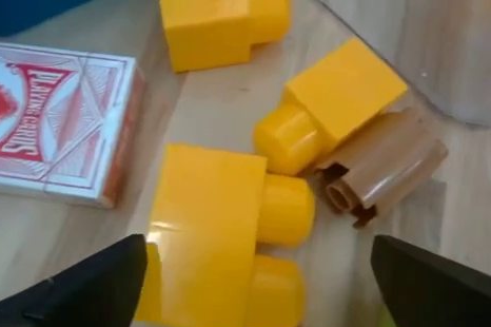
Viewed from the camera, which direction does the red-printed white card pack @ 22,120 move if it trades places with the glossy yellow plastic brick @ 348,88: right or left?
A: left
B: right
B
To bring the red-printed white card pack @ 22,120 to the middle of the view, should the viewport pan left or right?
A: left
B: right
A
